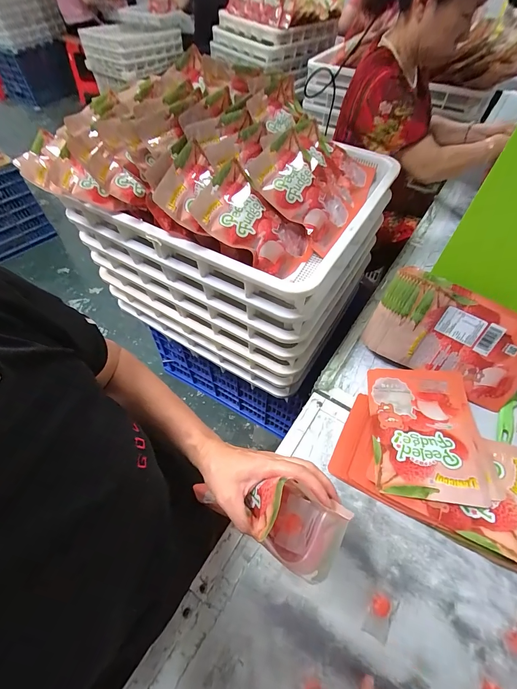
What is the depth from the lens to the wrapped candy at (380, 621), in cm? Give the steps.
Edge pixels: (387, 593), (372, 637)
True size across the line of sight ≈ 6.0 cm
Size in the image = √((387 - 372)² + (637 - 593)²) = 46 px
Focal length ≈ 310 px
Distance from the camera = focal length · true size / size in the image = 310 · 6.0 / 46 = 40.4 cm
